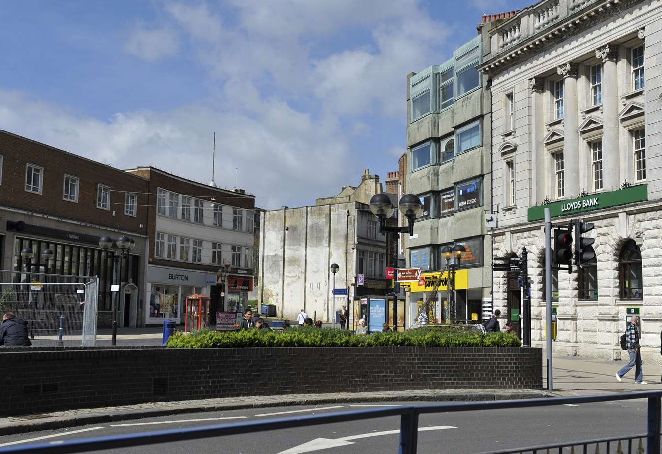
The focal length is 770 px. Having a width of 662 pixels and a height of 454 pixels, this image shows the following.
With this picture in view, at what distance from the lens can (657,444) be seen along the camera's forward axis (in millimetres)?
5349

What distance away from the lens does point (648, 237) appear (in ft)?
93.8

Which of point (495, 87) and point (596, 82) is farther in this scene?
point (495, 87)

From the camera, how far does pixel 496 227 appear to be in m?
38.3

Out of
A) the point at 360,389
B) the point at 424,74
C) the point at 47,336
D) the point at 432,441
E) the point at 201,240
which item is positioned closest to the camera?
the point at 432,441

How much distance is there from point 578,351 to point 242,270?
3817cm

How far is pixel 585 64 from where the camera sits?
110 ft

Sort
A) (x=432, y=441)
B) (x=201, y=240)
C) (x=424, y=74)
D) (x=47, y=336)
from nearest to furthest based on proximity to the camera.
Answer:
(x=432, y=441) → (x=47, y=336) → (x=424, y=74) → (x=201, y=240)

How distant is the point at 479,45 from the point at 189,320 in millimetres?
20643

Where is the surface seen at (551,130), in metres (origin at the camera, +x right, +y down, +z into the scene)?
(10.02, -4.40, 35.17)

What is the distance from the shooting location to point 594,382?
2072cm

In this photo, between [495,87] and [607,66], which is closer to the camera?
[607,66]

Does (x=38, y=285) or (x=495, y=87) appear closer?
(x=38, y=285)

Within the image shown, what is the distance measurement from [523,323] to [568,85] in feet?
49.9

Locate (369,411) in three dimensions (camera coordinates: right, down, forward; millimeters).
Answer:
(215, 1033, 4358)

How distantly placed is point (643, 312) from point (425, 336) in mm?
15591

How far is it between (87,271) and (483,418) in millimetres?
47305

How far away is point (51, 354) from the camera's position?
1172 cm

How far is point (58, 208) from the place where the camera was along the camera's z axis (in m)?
46.1

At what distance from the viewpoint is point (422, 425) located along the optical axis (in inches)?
171

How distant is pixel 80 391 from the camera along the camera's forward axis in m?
12.0

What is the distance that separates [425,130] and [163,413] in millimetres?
35354

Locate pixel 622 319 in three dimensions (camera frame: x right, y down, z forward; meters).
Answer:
(11.28, 3.57, 30.14)
